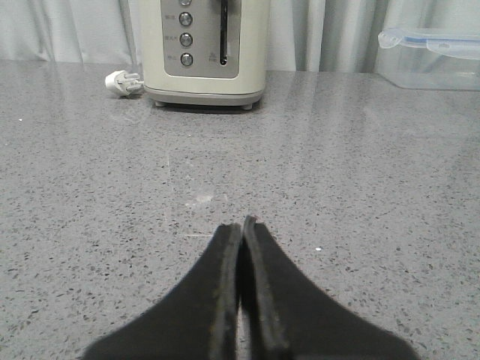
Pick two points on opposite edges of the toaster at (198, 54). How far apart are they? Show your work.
Real size ≈ 14.0 cm
Endpoints: (142, 54), (265, 54)
Size in the image = 265 - 142 = 123 px
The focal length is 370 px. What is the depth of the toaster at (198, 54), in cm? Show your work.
Distance = focal length * real size / size in the image = 370 * 14.0 / 123 = 42.1 cm
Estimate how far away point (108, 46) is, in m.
0.65
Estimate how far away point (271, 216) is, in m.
0.26
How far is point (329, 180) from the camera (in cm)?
30.4
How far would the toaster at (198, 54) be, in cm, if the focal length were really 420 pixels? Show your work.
Distance = focal length * real size / size in the image = 420 * 14.0 / 123 = 47.8 cm
